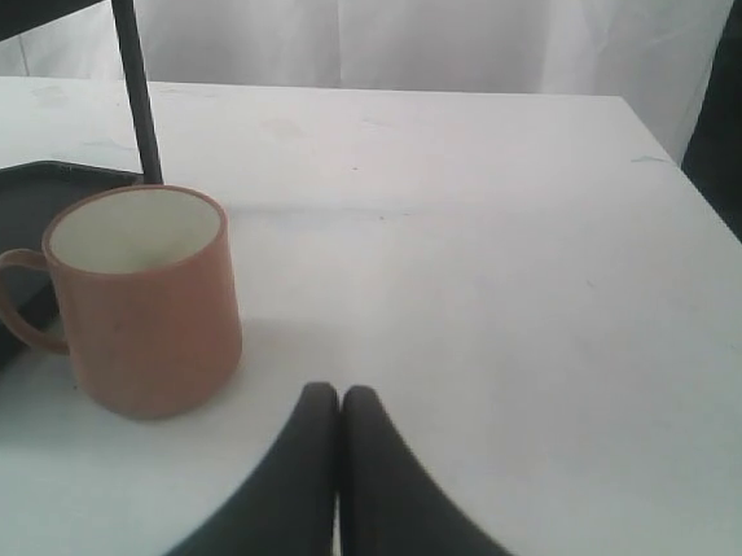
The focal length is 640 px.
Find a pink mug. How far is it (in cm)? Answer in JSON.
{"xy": [149, 302], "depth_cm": 27.9}
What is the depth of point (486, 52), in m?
0.74
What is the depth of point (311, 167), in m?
0.56
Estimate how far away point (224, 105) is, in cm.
69.2
